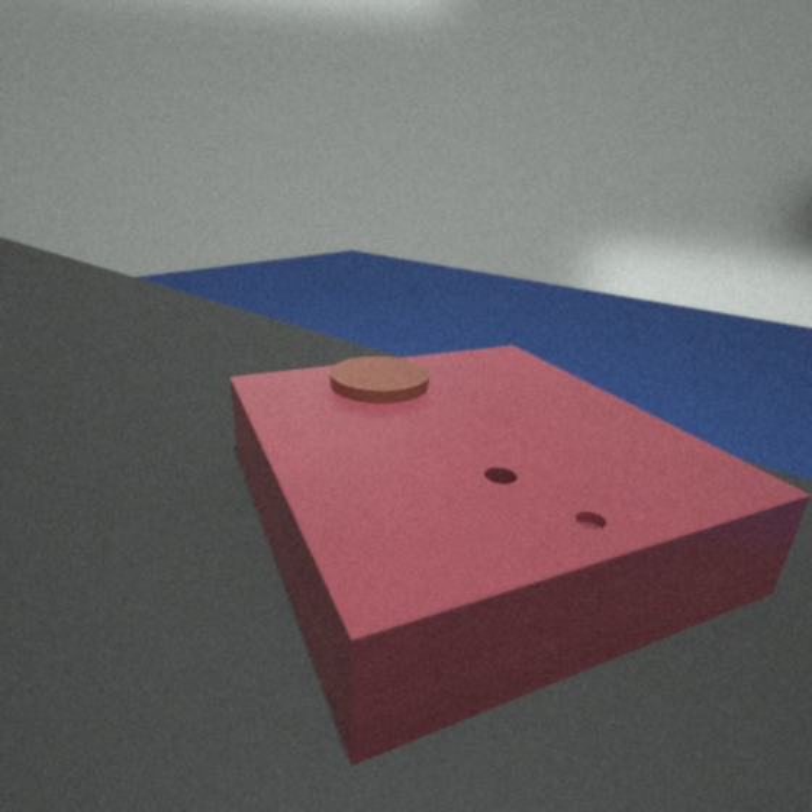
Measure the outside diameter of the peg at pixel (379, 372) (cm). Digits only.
5.1
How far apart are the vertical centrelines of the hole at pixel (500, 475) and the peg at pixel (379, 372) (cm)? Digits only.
10.2
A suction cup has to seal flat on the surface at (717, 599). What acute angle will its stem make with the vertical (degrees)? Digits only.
90
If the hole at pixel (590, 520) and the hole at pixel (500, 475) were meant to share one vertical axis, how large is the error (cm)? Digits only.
3.7
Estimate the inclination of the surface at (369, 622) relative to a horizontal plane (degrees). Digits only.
1
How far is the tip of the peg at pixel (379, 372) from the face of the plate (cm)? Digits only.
0.7
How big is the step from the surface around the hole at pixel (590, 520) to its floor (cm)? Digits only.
0.4
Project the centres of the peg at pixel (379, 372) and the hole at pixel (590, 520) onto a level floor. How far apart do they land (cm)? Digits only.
13.9
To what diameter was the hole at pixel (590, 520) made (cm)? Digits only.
1.0
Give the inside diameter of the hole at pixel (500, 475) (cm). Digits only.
1.2
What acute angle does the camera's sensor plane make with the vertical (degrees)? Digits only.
23
